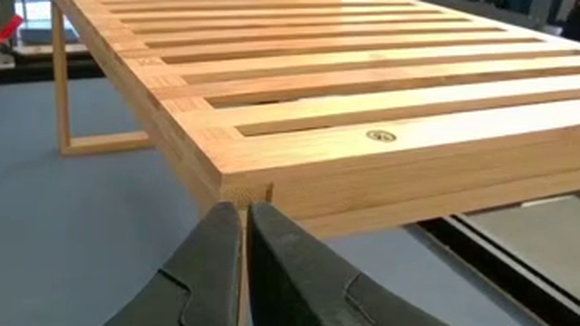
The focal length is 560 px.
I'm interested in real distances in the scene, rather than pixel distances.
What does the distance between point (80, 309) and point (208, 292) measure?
28.2 centimetres

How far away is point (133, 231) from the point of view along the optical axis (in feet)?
1.33

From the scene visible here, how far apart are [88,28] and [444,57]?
17.3cm

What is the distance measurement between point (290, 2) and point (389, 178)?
227 millimetres

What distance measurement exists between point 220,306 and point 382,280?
0.35 meters

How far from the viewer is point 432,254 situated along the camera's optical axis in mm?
441

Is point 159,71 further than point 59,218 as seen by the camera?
No

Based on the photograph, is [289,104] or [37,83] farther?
[37,83]

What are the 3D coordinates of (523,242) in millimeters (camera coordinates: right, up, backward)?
(173, -59, -458)

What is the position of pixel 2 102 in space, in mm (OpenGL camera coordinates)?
(-348, 73, -630)

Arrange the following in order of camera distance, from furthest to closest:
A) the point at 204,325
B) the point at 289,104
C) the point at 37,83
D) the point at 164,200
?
the point at 37,83 → the point at 164,200 → the point at 289,104 → the point at 204,325

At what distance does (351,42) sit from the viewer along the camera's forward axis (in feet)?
0.90

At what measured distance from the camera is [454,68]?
0.25 meters

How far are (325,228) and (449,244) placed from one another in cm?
31.1

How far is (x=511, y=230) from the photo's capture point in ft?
1.55

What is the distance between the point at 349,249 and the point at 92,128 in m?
0.31

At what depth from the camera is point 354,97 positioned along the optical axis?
0.654 ft

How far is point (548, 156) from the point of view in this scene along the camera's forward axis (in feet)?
0.65

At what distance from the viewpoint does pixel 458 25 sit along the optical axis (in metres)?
0.34

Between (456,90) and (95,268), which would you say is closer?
(456,90)

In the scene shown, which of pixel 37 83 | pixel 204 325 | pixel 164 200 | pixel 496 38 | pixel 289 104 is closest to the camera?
pixel 204 325

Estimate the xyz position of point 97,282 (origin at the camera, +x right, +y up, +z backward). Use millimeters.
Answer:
(-123, -76, -345)

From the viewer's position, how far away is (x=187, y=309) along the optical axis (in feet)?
0.21
